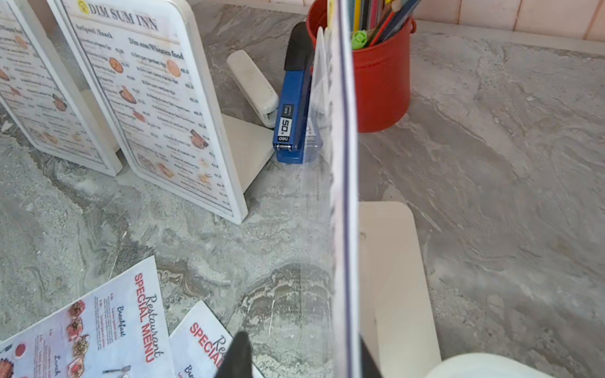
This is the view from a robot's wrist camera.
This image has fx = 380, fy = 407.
The point at (15,218) is at a depth of 486 millimetres.
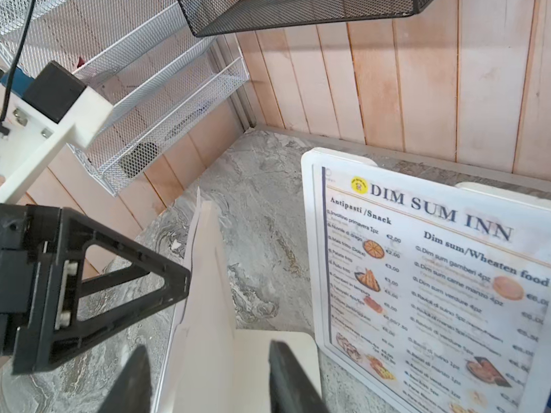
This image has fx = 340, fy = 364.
The point at (401,27) is at a depth of 467 millimetres.
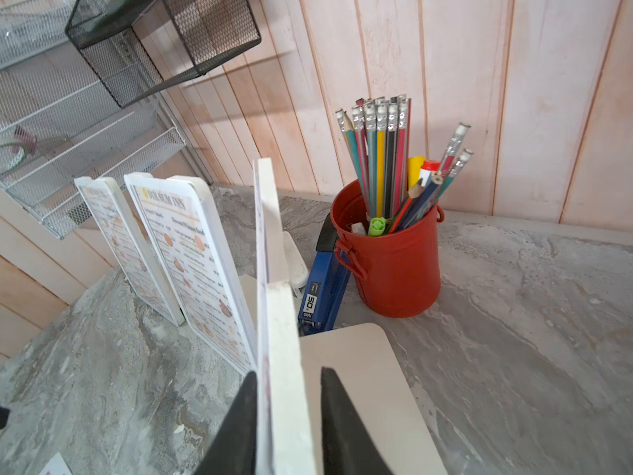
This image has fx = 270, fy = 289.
The point at (112,342) is at a depth of 429 millimetres.
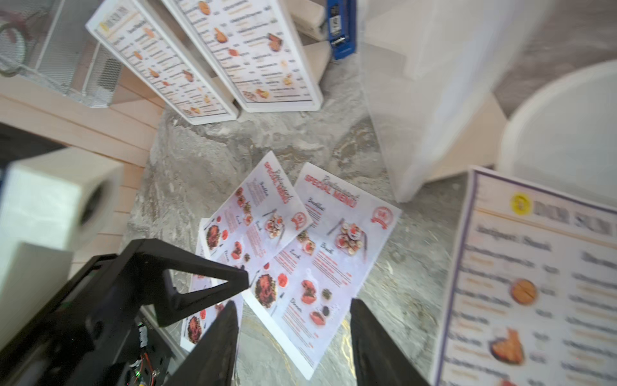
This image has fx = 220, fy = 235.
The point at (205,217) is at a depth of 425 millimetres.
